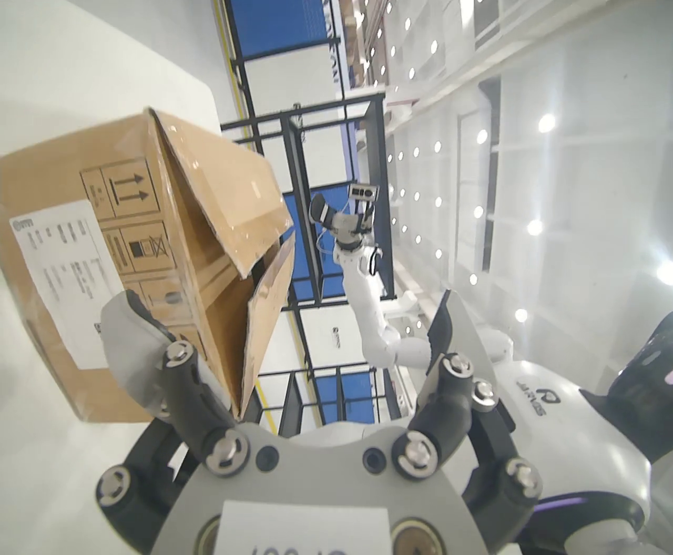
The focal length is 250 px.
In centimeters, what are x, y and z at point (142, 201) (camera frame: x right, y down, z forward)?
(-11.3, -5.1, 15.4)

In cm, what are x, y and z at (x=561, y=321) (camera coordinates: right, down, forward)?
(421.7, 70.1, 418.7)

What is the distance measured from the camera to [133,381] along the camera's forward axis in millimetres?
80

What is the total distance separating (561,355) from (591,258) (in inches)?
69.97

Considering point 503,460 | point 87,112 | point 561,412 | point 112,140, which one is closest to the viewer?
point 503,460

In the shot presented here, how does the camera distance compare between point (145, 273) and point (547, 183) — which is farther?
point (547, 183)

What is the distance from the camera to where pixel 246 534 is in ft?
0.147

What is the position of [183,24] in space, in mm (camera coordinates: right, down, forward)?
(-959, -1790, 1596)

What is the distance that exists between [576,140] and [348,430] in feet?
19.110

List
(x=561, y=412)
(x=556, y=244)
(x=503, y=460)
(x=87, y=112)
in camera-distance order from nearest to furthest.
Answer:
(x=503, y=460), (x=87, y=112), (x=561, y=412), (x=556, y=244)

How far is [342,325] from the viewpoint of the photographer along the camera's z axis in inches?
133.12

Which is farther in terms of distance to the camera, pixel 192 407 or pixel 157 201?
pixel 157 201

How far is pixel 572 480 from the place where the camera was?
0.302 m

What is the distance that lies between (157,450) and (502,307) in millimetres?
6677

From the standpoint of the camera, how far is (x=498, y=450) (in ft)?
0.226

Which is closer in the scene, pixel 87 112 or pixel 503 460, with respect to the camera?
pixel 503 460

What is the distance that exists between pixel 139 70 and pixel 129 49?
2.8 centimetres

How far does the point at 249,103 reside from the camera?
2.594m

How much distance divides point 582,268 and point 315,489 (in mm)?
5782

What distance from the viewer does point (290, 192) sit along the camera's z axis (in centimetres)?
302.4

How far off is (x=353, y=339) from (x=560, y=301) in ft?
12.922

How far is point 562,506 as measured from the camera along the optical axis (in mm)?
297

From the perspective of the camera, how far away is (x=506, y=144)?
502.1cm
